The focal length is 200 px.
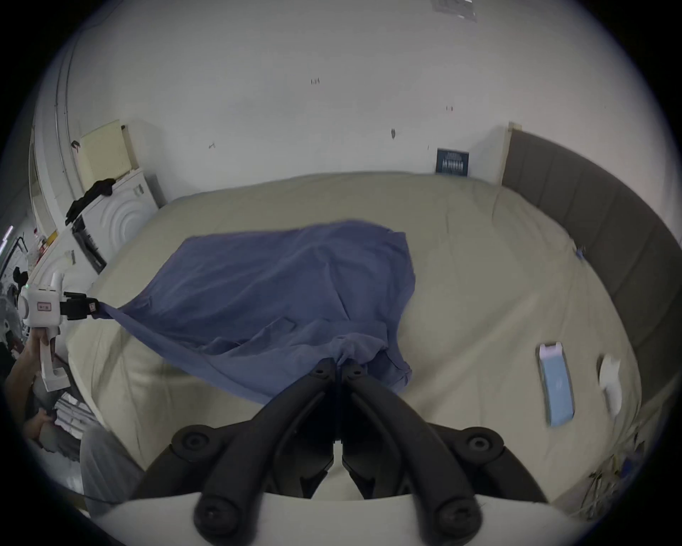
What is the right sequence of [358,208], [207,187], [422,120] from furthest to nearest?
[207,187], [422,120], [358,208]

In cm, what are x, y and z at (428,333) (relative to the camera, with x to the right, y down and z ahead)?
(12.8, 8.8, 26.9)

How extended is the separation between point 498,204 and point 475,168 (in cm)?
43.2

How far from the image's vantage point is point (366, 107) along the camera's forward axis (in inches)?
27.67

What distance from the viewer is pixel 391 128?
75.7 cm

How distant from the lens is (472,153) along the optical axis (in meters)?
0.76

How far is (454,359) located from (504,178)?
0.98m

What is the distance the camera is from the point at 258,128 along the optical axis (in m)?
0.79

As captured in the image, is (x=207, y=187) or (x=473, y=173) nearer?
(x=473, y=173)

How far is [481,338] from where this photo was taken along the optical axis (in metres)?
0.25

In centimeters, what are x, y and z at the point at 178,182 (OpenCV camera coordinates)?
(-111.5, -62.5, 99.9)

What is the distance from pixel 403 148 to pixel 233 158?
0.90m

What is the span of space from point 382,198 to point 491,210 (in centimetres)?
36.4

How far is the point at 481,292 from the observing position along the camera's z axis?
0.31 metres

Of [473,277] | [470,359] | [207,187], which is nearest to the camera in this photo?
[470,359]

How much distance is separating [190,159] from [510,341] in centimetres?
159.3

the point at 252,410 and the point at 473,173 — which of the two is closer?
the point at 252,410

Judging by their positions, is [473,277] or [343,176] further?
[343,176]

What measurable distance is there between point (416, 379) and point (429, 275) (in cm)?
19.3

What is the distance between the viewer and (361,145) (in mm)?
834

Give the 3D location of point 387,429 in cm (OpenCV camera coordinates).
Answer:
(1.5, 5.2, 5.3)

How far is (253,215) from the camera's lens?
60.3 centimetres

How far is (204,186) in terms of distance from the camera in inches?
40.31
